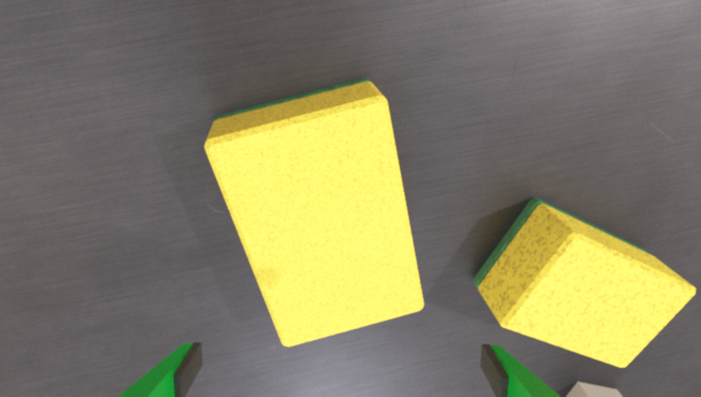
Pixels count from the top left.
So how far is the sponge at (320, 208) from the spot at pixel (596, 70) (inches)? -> 5.7 inches.
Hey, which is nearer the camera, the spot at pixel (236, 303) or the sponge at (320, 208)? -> The sponge at (320, 208).
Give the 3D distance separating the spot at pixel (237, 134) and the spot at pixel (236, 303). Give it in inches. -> 4.3 inches.
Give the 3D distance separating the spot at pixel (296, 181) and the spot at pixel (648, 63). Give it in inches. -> 6.9 inches.
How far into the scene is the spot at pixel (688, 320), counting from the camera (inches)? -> 12.0 inches.
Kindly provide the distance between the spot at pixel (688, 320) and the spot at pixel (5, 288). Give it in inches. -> 15.8 inches.
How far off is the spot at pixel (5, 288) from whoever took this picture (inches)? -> 8.6 inches.
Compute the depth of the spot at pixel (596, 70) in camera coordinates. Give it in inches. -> 8.4 inches.
